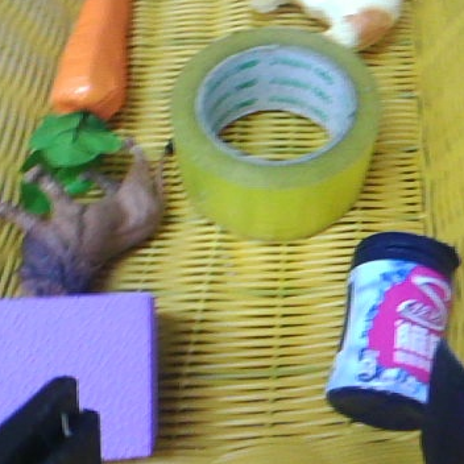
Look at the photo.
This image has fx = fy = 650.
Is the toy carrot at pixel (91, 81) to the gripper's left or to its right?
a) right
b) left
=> b
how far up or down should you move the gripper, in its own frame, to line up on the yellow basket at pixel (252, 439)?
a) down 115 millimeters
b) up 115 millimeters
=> a
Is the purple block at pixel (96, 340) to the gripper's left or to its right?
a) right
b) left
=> b
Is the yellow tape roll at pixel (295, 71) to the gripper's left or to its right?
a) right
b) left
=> a
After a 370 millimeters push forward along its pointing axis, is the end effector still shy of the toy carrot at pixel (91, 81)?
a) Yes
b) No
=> b
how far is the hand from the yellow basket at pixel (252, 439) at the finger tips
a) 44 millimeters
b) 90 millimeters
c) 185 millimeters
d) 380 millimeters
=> c
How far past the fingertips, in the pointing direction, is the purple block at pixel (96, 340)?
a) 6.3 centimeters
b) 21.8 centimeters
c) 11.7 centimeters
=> c
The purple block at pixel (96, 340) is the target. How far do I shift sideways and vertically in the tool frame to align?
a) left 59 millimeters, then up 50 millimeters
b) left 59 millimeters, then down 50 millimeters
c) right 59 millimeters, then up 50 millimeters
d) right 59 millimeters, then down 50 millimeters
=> b
